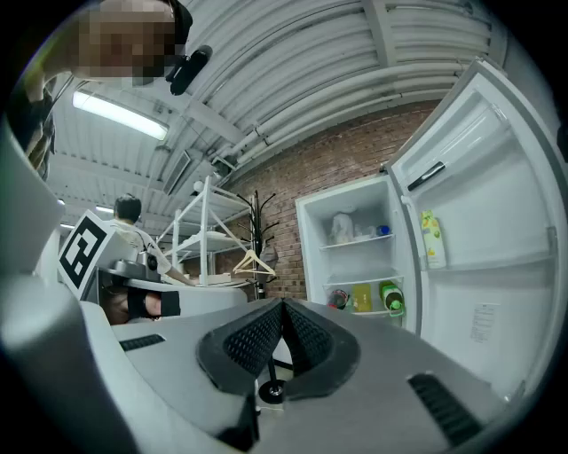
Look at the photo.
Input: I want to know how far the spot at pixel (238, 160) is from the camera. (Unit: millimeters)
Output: Close to 1657 millimeters.
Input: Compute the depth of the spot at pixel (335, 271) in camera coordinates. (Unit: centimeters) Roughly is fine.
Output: That's 93 centimeters.
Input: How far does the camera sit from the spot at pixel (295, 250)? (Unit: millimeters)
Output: About 1292 millimeters.
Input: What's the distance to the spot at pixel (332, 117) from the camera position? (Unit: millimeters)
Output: The spot at pixel (332, 117) sits about 1127 millimeters away.
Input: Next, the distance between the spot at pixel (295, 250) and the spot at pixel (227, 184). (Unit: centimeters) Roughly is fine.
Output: roughly 168 centimeters
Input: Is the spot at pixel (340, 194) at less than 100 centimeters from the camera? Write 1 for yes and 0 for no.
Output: 1
